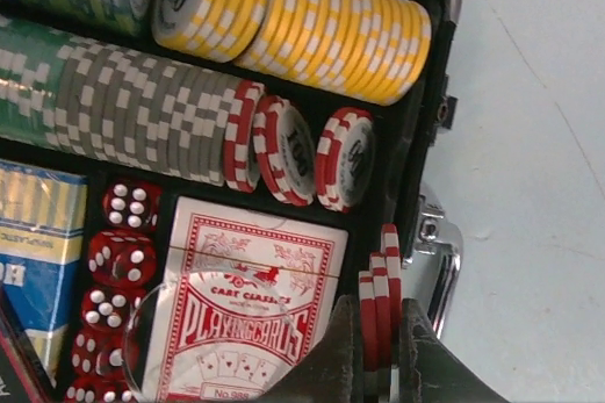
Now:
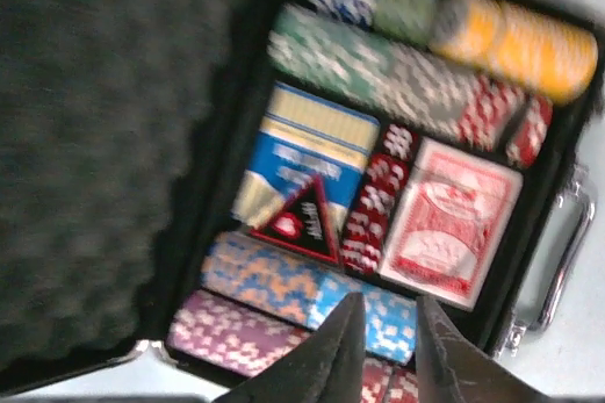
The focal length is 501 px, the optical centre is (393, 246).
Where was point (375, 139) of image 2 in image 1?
[87, 211]
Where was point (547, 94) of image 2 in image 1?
[361, 103]
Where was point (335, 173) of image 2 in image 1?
[18, 280]
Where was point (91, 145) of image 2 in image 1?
out of view
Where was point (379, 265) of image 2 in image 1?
out of view
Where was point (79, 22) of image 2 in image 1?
out of view
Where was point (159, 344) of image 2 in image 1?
out of view
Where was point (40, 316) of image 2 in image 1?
out of view
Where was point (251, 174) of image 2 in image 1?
out of view
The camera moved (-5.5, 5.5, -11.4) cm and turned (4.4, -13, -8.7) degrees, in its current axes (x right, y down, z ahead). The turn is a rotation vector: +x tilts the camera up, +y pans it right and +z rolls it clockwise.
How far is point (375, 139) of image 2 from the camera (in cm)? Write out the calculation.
In image 1: (87, 211)
Lens distortion: small
Without the rotation = (87, 211) rotated by (-4.4, 13, 8.7) degrees = (232, 218)
Disparity in x = 232 − 375 = -143 px
Pixels from centre = 232 − 393 = -161 px
Depth = (focal length × move right − pixels from centre × move ahead) / disparity = (501 × (-5.5) − (-161) × (-11.4)) / (-143) = (-2755.5 − 1835.4) / (-143) = -4590.9 / (-143) = 32.1 cm
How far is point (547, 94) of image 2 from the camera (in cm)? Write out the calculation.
In image 1: (361, 103)
Lens distortion: small
Without the rotation = (361, 103) rotated by (-4.4, 13, 8.7) degrees = (494, 147)
Disparity in x = 494 − 547 = -53 px
Pixels from centre = 494 − 393 = 101 px
Depth = (focal length × move right − pixels from centre × move ahead) / disparity = (501 × (-5.5) − 101 × (-11.4)) / (-53) = (-2755.5 − (-1151.4)) / (-53) = -1604.1 / (-53) = 30.3 cm
